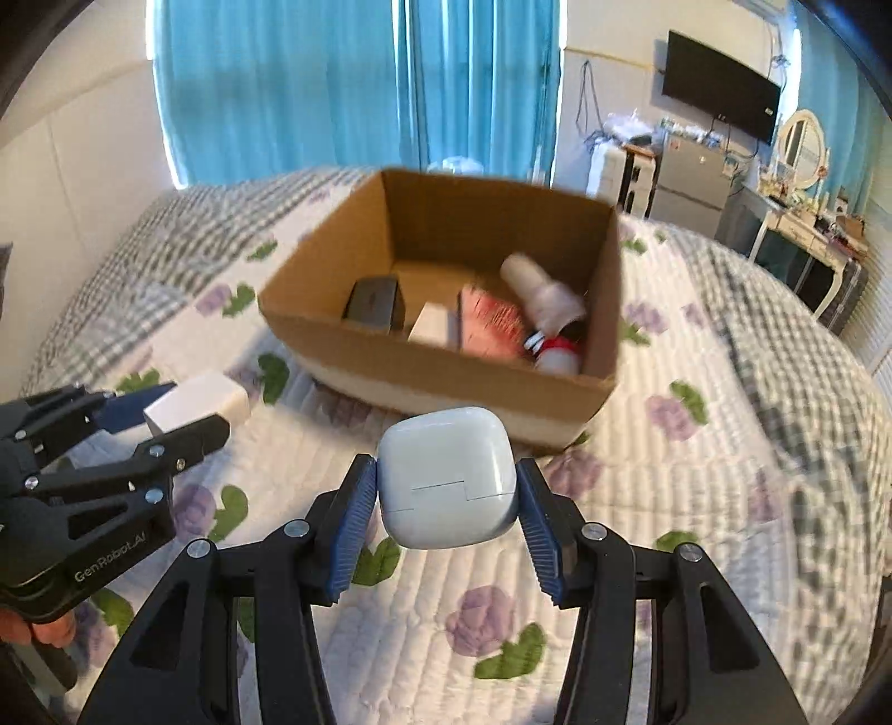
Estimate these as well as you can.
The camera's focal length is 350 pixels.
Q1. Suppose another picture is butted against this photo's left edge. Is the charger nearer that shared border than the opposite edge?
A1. Yes.

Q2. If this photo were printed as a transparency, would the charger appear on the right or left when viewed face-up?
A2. Left.

